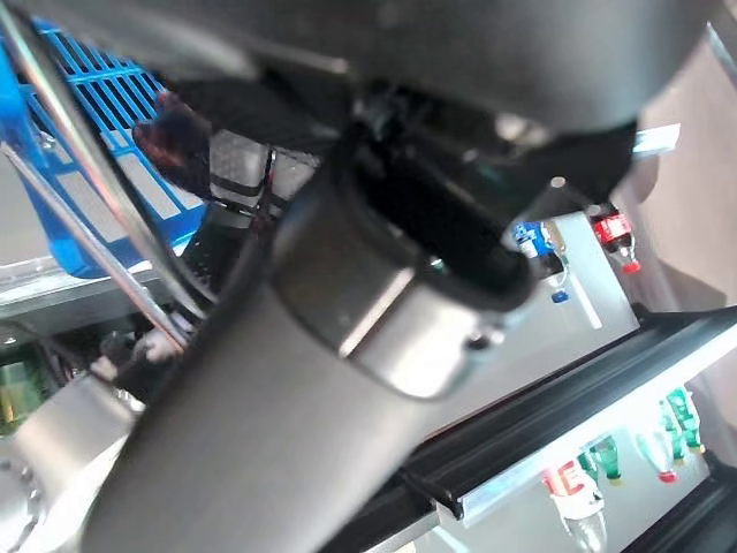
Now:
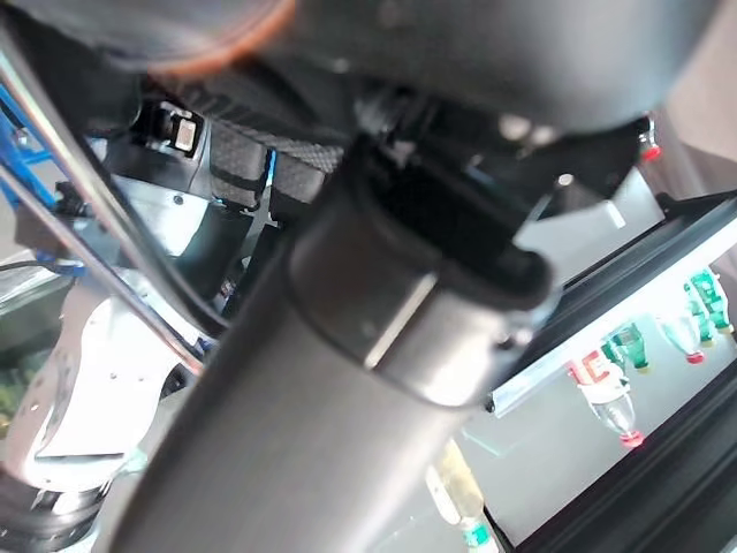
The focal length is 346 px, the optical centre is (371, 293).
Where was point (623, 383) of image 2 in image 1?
[597, 498]
